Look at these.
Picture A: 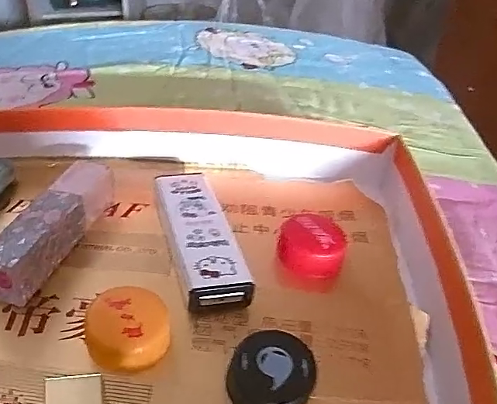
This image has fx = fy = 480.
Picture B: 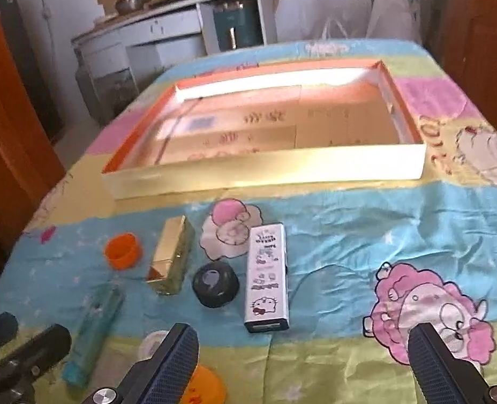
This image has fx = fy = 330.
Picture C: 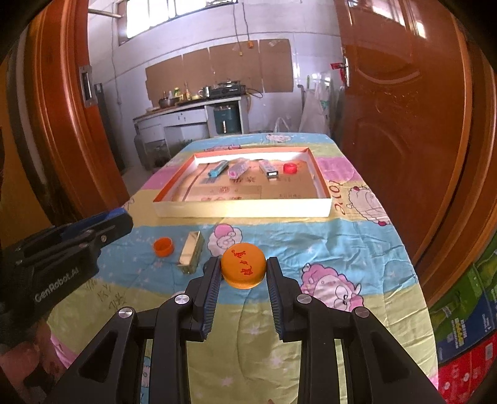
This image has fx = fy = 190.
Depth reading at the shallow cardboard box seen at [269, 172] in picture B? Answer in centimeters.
Approx. 27.4 centimetres
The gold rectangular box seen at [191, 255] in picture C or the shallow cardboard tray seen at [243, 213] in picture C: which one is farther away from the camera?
The shallow cardboard tray
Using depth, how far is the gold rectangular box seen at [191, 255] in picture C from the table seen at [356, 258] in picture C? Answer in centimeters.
Approx. 21.2 centimetres
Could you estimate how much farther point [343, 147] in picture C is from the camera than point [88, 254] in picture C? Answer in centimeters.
Approx. 95.3 centimetres
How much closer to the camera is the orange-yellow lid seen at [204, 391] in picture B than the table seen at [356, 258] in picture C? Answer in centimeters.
6.0 centimetres
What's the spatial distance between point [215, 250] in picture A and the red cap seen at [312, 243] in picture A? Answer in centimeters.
Approx. 4.2 centimetres
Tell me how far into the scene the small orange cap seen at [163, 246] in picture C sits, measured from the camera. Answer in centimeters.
Approx. 26.1 centimetres
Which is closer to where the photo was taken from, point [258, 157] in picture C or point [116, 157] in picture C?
Point [258, 157] in picture C
